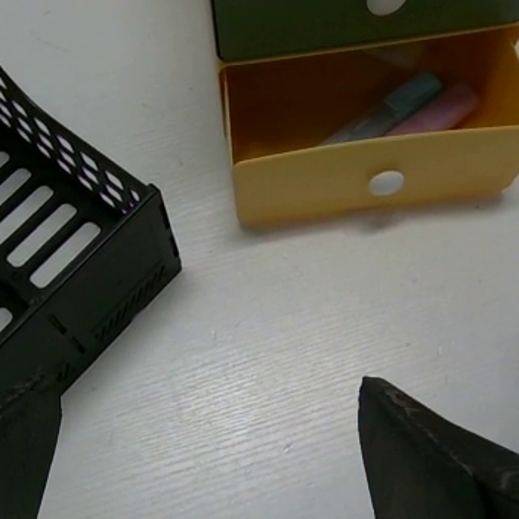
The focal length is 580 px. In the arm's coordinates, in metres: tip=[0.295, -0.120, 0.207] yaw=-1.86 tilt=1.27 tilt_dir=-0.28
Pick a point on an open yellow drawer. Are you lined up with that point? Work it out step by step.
Open yellow drawer: pixel (379, 187)
Where the gripper would land if lowered vertically: (229, 485)
Error right in the image ≈ 0.091 m
Error up in the image ≈ 0.169 m
Image right, in the arm's axes = (cos(yaw), sin(yaw)) = (cos(-1.86), sin(-1.86)) = (-0.285, -0.958)
Image up, in the arm's axes = (-sin(yaw), cos(yaw)) = (0.958, -0.285)
Move = error right × image right + error up × image up = 0.091 × (-0.285, -0.958) + 0.169 × (0.958, -0.285) = (0.136, -0.135) m
Goal = tip + move = (0.295, -0.120) + (0.136, -0.135) = (0.431, -0.255) m
Distance to move = √(0.136² + (-0.135)²) = 0.192 m
Lined up (within 0.02 m)? 0.192 ≥ 0.02, so no
